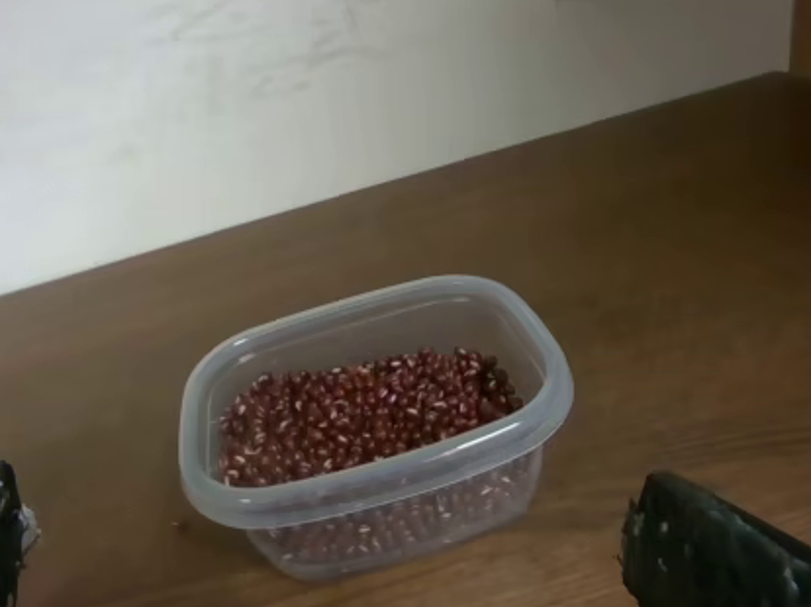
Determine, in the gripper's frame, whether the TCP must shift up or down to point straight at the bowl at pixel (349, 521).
Down.

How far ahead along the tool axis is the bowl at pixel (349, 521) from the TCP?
Roughly 111 mm.

